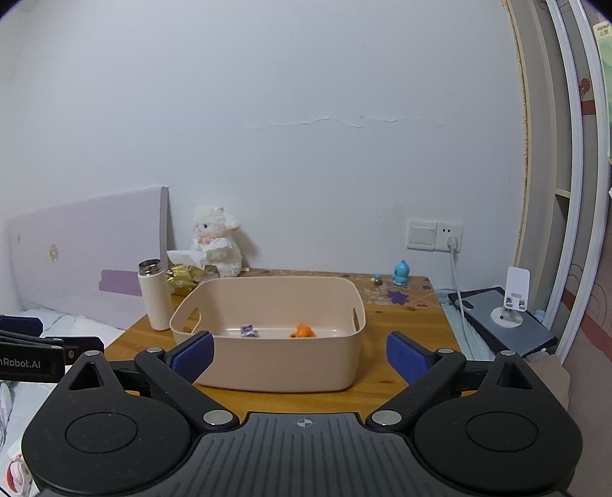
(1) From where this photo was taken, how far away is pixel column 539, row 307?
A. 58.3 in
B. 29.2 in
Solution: B
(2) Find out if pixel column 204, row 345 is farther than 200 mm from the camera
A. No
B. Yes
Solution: A
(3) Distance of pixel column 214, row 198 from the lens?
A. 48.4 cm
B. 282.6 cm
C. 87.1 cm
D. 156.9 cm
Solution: C
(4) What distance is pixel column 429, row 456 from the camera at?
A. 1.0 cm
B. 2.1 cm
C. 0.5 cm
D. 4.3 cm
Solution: D
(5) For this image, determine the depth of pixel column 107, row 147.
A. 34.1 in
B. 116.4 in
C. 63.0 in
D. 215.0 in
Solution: A
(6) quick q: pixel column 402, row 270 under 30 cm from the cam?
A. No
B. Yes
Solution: A
